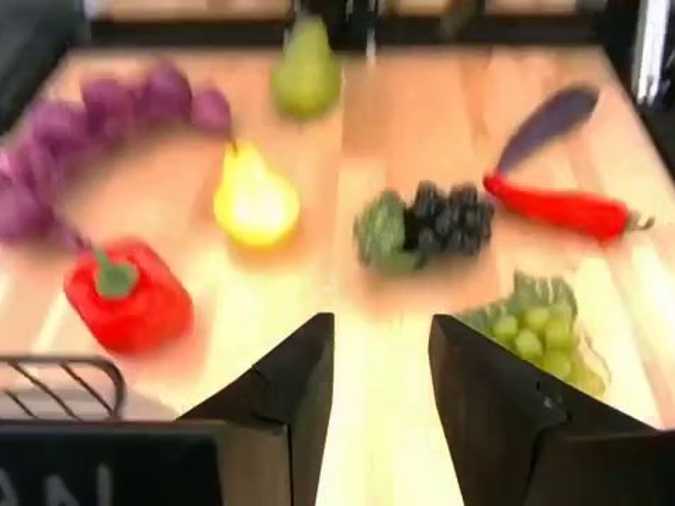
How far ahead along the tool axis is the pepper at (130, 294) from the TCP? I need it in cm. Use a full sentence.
To be level with the pepper at (130, 294), the gripper must still advance 18.7 cm.
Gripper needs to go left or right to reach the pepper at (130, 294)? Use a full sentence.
Aligning the TCP with the pepper at (130, 294) requires a shift to the left.
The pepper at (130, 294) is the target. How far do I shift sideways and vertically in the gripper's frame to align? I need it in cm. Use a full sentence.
The sideways and vertical offset from the gripper's axis to the pepper at (130, 294) is 15.7 cm to the left and 7.4 cm down.
